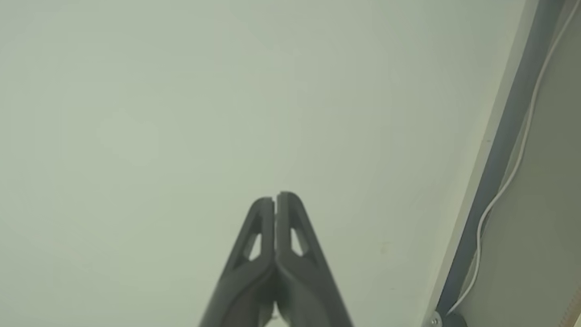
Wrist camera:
depth of the spot at pixel (257,151)
No need to be exact.
28 inches

Give me the depth of the spot at pixel (469,237). No need to be exact.
34 inches

which one is more distant the spot at pixel (118,166) or the spot at pixel (126,312)
the spot at pixel (126,312)

